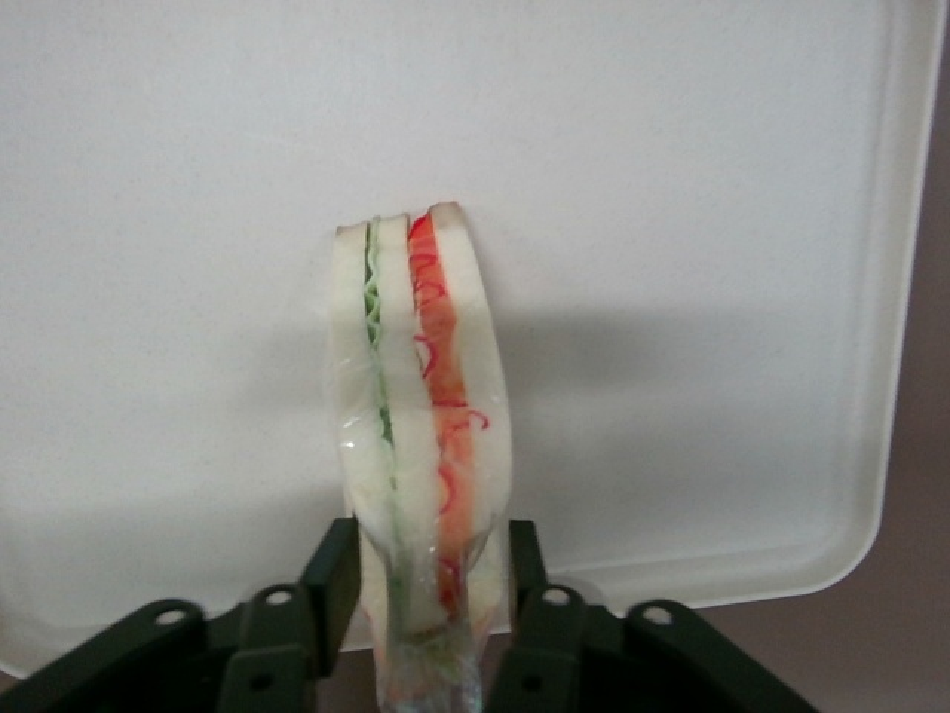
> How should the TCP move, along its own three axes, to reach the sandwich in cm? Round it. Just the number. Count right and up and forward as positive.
(0, 4, -1)
